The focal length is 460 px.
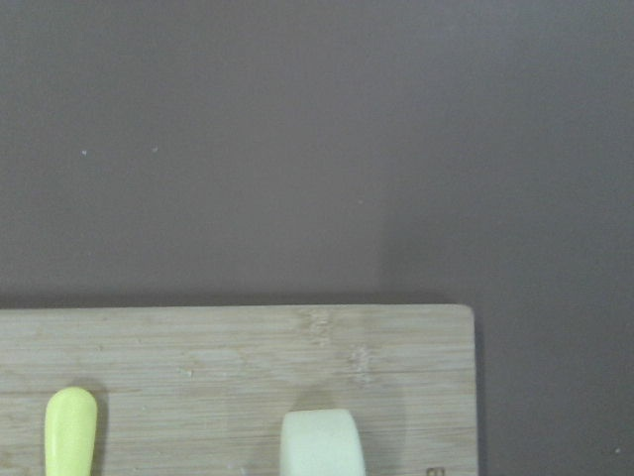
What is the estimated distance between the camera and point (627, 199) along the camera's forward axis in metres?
0.263

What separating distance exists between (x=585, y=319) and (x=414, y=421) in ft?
0.380

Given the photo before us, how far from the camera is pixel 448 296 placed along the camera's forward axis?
0.249 m

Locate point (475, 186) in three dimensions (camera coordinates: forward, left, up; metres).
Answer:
(0.254, -0.088, 0.029)

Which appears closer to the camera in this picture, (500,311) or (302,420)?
(302,420)

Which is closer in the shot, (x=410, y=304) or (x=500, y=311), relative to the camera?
(x=410, y=304)

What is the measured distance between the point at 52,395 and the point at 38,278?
57 mm

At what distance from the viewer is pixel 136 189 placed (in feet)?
0.773

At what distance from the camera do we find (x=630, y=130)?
10.43 inches

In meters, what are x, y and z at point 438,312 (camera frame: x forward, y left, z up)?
(0.234, -0.062, -0.037)

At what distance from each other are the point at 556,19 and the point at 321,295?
0.680 feet

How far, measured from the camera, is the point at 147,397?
21.5 centimetres

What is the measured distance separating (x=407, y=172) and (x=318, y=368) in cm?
11.4

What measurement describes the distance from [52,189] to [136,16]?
0.325 ft

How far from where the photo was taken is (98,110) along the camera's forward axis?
23.6 centimetres

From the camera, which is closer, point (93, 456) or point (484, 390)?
point (93, 456)

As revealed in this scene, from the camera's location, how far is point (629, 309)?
10.26 inches

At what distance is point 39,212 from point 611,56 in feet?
1.069

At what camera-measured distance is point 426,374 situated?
0.756 feet

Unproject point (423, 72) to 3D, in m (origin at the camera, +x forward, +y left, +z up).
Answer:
(0.254, -0.059, 0.092)

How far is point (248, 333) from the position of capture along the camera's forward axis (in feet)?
0.727
